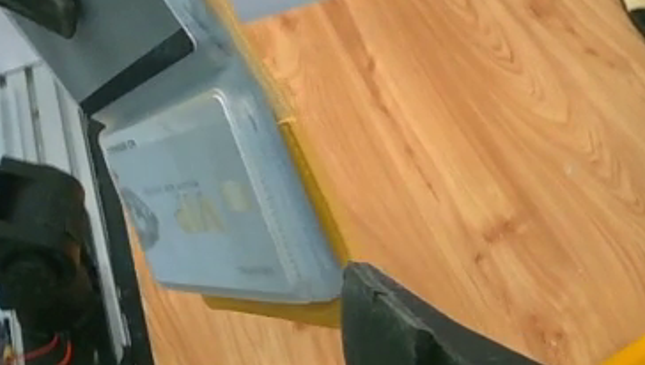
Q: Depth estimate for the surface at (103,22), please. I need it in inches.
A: about 8.0 inches
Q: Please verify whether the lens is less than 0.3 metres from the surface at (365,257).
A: no
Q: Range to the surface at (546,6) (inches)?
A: about 30.0 inches
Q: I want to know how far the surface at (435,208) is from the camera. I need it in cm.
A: about 63.1 centimetres
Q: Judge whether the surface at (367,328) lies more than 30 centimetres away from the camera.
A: no
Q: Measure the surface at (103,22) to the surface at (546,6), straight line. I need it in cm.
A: about 63.0 centimetres
